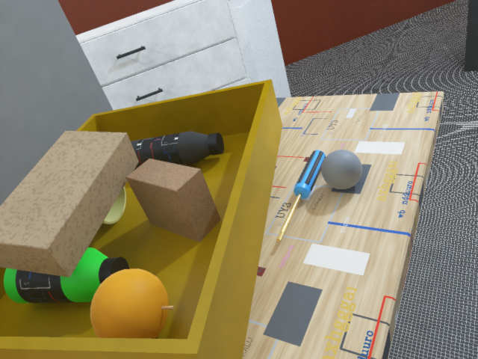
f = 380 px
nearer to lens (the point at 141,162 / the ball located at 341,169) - The ball located at 341,169.
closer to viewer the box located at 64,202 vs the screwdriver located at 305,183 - The box.
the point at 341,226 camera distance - 37.4 centimetres.
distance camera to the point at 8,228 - 33.5 centimetres.
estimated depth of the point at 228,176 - 49.6 centimetres.
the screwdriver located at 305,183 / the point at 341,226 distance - 6.6 centimetres.
